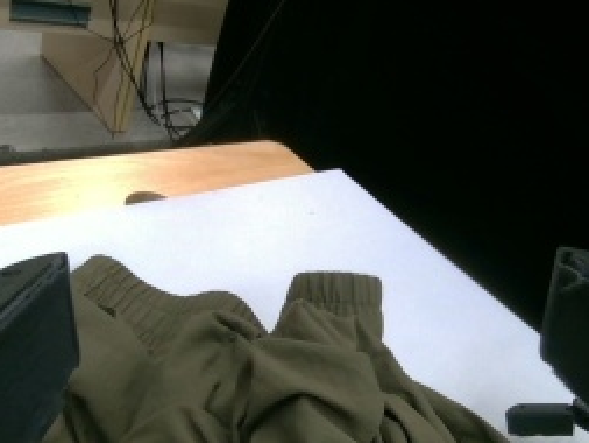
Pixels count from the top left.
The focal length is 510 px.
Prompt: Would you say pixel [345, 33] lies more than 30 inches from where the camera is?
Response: Yes.

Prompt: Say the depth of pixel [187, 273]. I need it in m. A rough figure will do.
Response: Roughly 0.38 metres.

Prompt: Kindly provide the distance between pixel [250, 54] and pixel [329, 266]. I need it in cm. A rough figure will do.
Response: Roughly 108 centimetres.

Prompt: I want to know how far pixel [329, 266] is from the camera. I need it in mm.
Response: Roughly 459 millimetres.

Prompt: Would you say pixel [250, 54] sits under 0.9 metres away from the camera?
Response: No.

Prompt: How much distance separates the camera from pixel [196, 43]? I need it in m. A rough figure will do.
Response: Roughly 1.69 metres.

